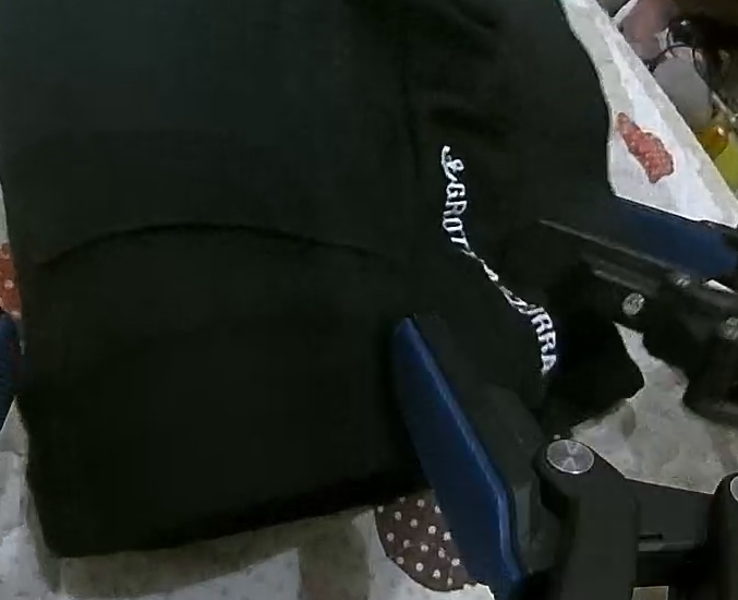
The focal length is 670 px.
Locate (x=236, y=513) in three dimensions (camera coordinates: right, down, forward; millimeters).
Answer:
(-21, 38, 113)

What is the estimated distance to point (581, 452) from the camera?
0.287ft

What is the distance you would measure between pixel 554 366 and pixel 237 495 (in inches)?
3.86

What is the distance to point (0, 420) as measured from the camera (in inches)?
3.94

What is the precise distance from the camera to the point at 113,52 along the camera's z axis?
0.131 meters

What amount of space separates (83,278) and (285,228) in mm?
39

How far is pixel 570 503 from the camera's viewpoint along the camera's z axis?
0.261 ft

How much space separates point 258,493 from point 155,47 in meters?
0.096

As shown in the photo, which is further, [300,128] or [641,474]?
[641,474]

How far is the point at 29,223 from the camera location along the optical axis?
0.118m

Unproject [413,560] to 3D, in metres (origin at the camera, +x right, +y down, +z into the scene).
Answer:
(0.014, 0.065, 0.160)

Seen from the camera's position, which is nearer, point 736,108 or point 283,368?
point 283,368

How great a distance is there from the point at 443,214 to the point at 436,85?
0.038 metres

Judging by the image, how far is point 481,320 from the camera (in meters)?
0.160

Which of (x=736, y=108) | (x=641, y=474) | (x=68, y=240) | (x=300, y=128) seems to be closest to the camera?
(x=68, y=240)

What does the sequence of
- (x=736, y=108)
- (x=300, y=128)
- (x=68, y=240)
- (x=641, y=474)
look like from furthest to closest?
(x=736, y=108) > (x=641, y=474) > (x=300, y=128) > (x=68, y=240)

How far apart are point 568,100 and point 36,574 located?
0.196 metres

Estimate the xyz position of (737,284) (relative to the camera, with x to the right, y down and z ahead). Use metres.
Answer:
(0.129, 0.001, 0.209)

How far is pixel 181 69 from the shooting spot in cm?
13.3

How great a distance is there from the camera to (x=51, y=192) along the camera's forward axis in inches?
4.65

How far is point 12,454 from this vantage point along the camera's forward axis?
12.5cm

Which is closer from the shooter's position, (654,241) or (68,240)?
(68,240)

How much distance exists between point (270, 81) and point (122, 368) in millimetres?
70
